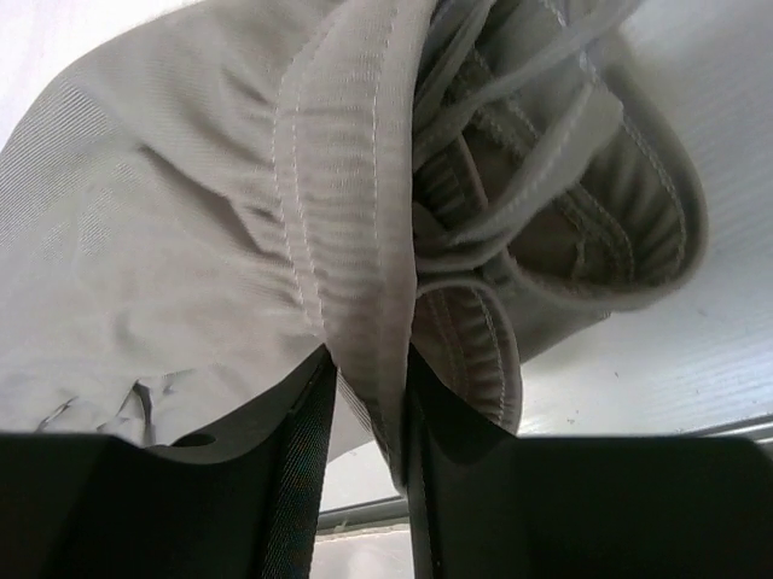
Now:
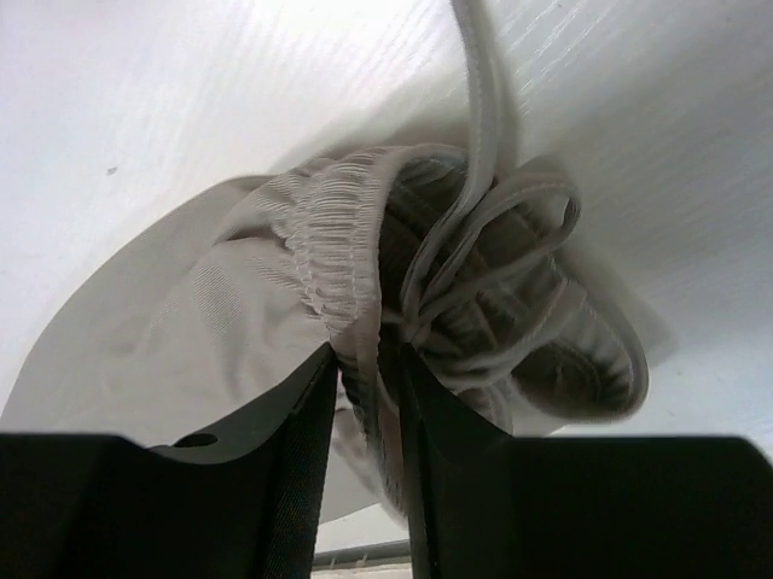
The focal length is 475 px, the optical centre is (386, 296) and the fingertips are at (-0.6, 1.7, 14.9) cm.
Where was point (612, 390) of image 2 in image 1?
[653, 262]
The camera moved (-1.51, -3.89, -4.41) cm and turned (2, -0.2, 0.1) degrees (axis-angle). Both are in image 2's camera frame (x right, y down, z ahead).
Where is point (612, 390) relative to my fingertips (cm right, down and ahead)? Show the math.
Same point in image 1: (653, 262)
Lens distortion: small
Without the rotation = (653, 262) rotated by (-2, 0.2, -0.1) degrees = (655, 278)
Parallax in y = 278 - 390 = -112 px
Pixels from centre = 278 - 296 = -18 px
Depth = (focal length * move down - pixels from centre * move ahead) / parallax = (475 * (-3.89) - (-18) * (-4.41)) / (-112) = (-1847.75 - 79.38) / (-112) = -1927.13 / (-112) = 17.2 cm
Right of the camera = (x - centre x) * depth / focal length = (612 - 386) * 17.2 / 475 = 8.2 cm
Down from the camera = (y - centre y) * depth / focal length = (390 - 296) * 17.2 / 475 = 3.4 cm
Offset = (right, down, depth) - fingertips = (8.2, 3.4, 17.2) - (-0.6, 1.7, 14.9) = (8.8, 1.7, 2.3) cm
Between the fingers? no
